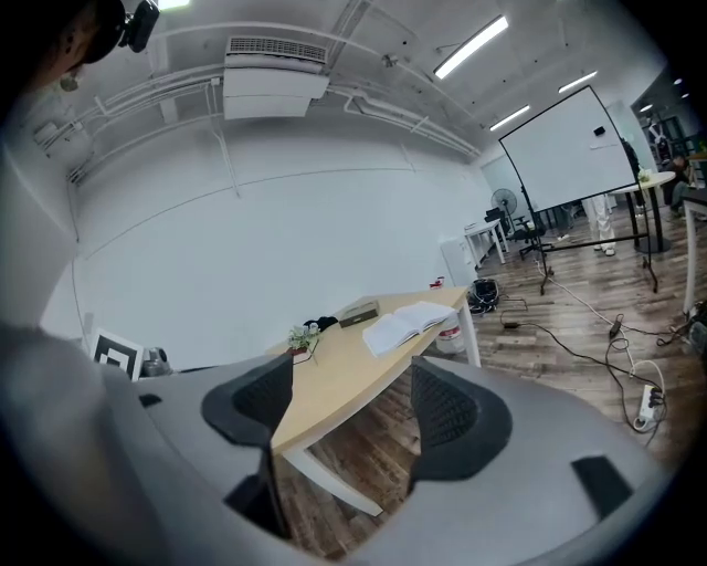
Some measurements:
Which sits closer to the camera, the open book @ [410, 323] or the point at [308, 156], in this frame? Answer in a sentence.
Of the open book @ [410, 323] and the point at [308, 156], the shallower in depth is the open book @ [410, 323].
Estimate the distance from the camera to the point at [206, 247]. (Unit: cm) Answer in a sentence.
Along the camera's viewing axis, the point at [206, 247] is 103.1 cm out.
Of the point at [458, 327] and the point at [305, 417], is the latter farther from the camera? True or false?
False.
